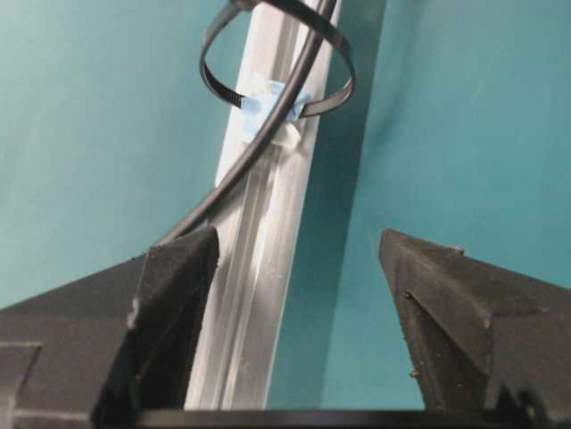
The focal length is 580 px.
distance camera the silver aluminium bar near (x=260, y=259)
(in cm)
17.9 cm.
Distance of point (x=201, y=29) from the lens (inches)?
8.8 in.
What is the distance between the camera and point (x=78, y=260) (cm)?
20.0 cm.
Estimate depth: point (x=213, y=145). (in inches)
8.4 in.
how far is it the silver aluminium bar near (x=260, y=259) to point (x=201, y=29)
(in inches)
4.0 in.
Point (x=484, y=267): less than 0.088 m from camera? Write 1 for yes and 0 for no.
0
